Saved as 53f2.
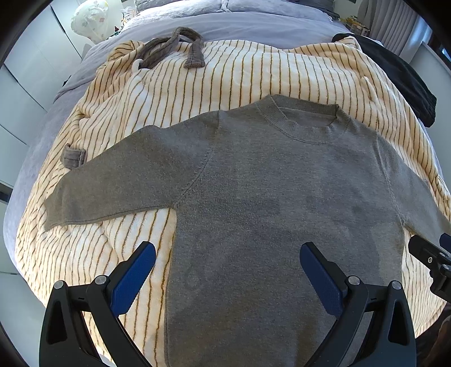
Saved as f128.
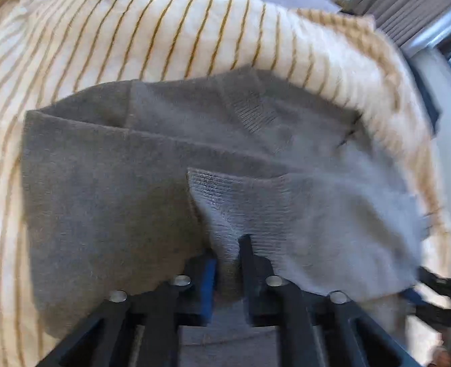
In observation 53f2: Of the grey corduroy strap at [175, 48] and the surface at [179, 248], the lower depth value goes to the surface at [179, 248].
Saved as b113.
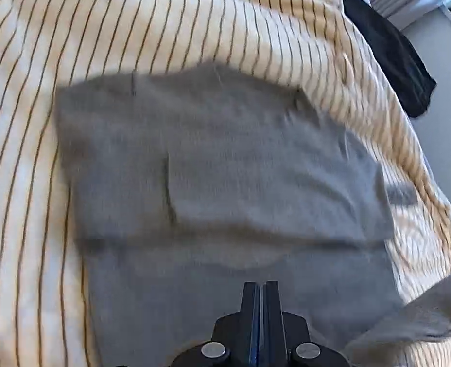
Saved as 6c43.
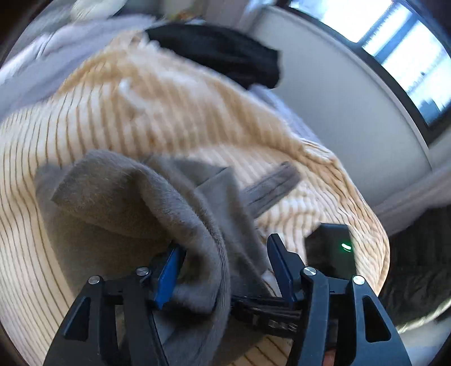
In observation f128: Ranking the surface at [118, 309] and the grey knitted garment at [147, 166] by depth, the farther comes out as the grey knitted garment at [147, 166].
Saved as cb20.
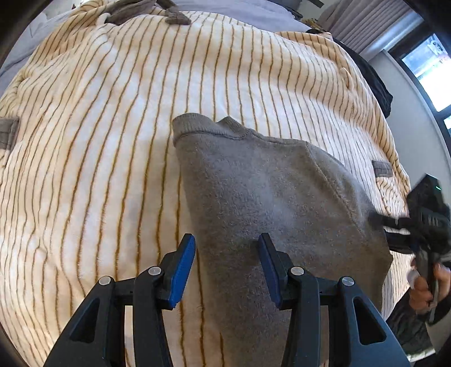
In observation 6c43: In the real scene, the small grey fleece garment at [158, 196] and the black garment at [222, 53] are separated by 39.2 centimetres, point to point.
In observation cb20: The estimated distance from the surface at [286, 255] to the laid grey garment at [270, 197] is 7.6 centimetres.
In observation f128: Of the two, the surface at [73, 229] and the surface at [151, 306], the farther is the surface at [73, 229].
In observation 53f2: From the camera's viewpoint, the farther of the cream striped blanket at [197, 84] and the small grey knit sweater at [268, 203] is the cream striped blanket.
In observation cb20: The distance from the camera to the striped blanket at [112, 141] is 16.2 centimetres.
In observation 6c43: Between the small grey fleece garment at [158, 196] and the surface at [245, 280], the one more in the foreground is the small grey fleece garment at [158, 196].
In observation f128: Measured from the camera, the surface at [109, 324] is 4.9 centimetres away.
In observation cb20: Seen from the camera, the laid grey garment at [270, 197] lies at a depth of 16.1 centimetres.
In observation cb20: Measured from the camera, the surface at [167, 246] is 15.4 centimetres away.
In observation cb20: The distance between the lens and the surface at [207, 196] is 14.4 centimetres.
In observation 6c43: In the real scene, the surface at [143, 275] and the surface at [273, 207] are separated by 19.3 centimetres, point to point.
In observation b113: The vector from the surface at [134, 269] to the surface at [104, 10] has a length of 31.8 centimetres.
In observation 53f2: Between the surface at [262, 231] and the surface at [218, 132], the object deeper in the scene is the surface at [218, 132].
